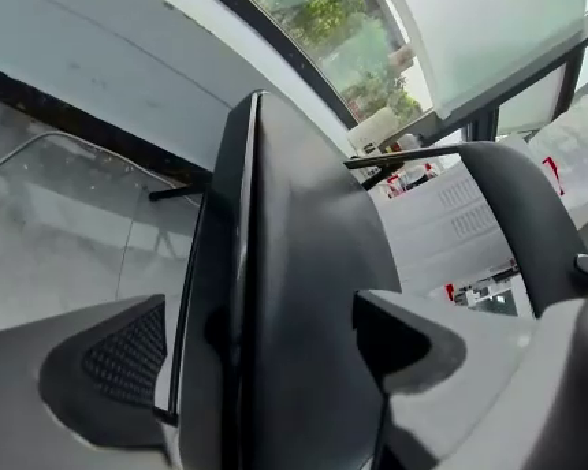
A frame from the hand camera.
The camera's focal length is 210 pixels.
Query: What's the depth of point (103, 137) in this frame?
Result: 29.0 cm
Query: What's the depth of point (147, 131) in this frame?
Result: 31.5 cm
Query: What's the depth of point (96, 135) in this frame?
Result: 28.1 cm
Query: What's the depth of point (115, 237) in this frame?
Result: 36.8 cm
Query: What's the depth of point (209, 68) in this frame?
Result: 24.7 cm
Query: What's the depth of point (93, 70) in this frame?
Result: 17.4 cm
